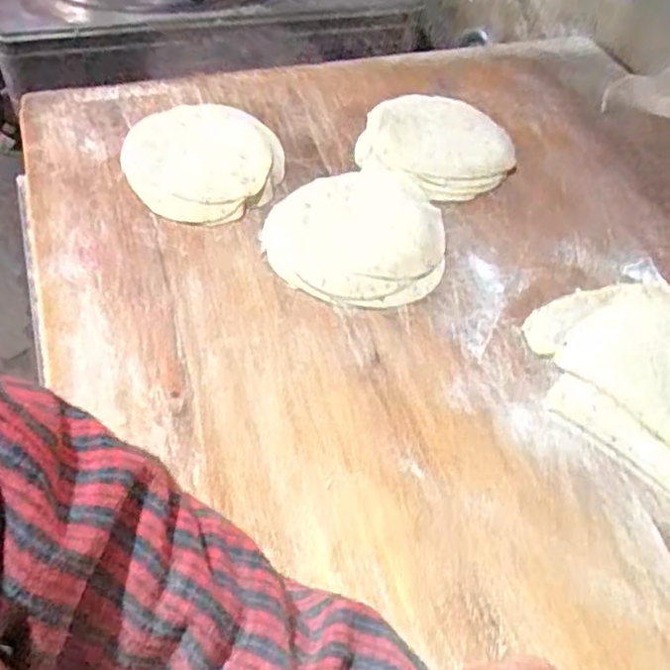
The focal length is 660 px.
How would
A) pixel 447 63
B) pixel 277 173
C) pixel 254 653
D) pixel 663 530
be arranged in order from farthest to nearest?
pixel 447 63
pixel 277 173
pixel 663 530
pixel 254 653

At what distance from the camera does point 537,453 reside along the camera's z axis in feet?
1.756

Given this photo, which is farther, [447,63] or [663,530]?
[447,63]

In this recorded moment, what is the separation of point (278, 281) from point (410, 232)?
0.454ft

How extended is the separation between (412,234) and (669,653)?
15.72 inches

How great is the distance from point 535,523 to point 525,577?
4.4 centimetres

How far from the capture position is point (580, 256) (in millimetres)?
673

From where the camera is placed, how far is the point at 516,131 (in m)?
0.786

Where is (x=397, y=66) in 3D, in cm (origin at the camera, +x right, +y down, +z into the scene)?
(8.3, -35.3, 86.6)

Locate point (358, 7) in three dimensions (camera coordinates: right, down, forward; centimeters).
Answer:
(4.3, -60.6, 121.6)

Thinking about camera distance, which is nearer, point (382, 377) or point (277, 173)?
point (382, 377)

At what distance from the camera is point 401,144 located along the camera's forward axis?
735 mm

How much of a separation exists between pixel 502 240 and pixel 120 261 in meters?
0.384

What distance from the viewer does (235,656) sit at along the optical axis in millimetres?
310

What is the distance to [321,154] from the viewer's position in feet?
2.528

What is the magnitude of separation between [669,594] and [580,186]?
43.4 centimetres

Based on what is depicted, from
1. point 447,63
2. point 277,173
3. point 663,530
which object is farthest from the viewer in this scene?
point 447,63

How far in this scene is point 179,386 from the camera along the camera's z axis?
1.795 feet

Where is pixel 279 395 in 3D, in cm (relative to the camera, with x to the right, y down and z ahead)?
(-4.7, 5.1, 55.0)

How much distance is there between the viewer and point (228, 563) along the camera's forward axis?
332 mm

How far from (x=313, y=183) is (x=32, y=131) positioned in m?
0.335

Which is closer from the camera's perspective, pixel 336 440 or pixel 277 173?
pixel 336 440

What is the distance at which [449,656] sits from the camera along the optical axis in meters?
0.436
